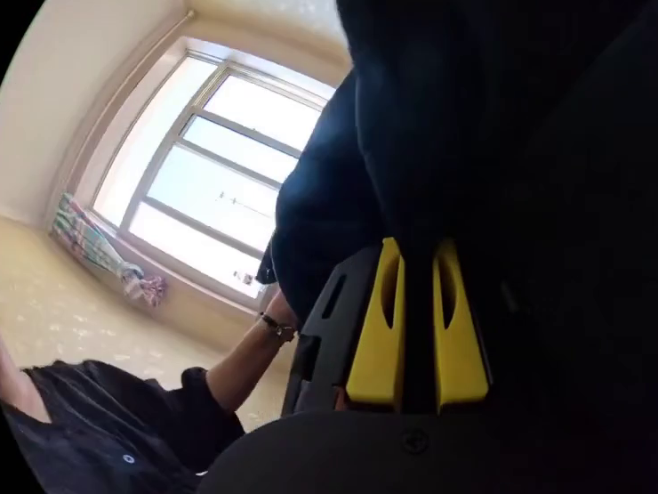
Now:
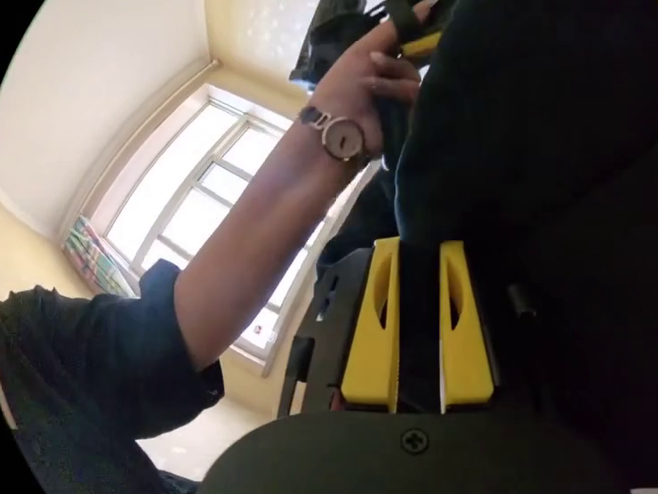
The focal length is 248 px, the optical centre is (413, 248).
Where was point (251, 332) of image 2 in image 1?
[245, 286]
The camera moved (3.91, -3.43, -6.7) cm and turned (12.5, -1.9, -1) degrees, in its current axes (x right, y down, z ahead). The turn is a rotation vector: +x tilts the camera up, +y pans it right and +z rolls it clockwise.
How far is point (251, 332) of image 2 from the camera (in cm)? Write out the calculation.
Match in image 1: (245, 286)
Lens distortion: too large to triangulate
Estimated depth ≈ 150.2 cm
